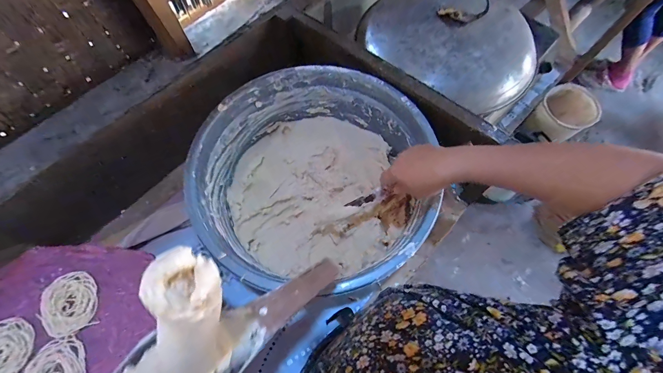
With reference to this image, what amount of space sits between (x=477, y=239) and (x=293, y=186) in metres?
1.037

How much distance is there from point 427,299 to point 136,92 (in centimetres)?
70.3

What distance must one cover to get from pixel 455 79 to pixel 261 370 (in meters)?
0.711

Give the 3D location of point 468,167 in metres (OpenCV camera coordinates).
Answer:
(0.162, -0.023, 0.361)

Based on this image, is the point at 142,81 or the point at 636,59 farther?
the point at 636,59

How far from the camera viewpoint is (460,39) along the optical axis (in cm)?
71.1

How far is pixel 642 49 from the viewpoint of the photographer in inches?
57.37

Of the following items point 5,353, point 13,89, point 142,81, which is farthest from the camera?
point 142,81

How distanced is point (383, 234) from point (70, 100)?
70.4 cm

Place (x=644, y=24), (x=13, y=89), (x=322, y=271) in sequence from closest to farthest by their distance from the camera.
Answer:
(x=322, y=271)
(x=13, y=89)
(x=644, y=24)

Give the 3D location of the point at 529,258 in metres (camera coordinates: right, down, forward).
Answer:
(0.827, 0.300, 1.272)

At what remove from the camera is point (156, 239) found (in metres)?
0.654

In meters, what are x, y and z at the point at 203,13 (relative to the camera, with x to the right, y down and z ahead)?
(-0.316, -0.426, 0.748)

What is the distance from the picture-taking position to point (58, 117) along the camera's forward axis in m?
0.635

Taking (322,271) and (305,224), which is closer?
(322,271)

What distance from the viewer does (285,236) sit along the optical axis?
0.592 meters

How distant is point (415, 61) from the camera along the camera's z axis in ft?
2.331

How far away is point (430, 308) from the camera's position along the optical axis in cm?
28.7

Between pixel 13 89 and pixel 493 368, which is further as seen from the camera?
pixel 13 89

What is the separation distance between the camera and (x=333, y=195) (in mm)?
621

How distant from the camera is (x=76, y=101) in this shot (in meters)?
0.647

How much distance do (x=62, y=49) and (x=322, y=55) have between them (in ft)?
1.610

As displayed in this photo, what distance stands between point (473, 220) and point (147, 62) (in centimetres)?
128.6
